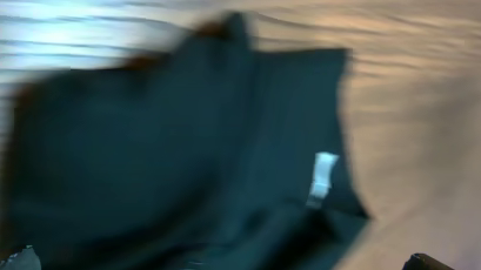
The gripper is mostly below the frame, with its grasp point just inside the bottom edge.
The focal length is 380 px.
Q: Relative to where the hand is now, is the black fabric at (120, 200) left or right?
A: left
Q: Forward gap along the gripper's axis between gripper tips and the black fabric at (120, 200)? A rough figure will do.
A: about 7 centimetres
